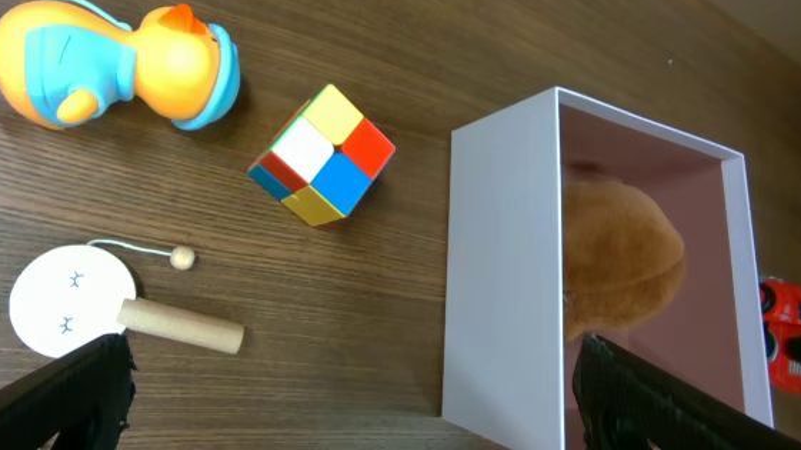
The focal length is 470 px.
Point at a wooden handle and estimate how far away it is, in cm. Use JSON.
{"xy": [152, 319], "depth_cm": 21.6}
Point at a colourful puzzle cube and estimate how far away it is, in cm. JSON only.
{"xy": [317, 169], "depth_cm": 22.7}
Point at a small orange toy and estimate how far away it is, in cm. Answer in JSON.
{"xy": [70, 63], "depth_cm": 18.6}
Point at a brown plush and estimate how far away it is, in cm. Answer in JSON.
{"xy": [621, 237], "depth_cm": 27.0}
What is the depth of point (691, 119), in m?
0.478
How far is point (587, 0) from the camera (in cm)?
43.2
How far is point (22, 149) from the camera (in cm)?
21.7
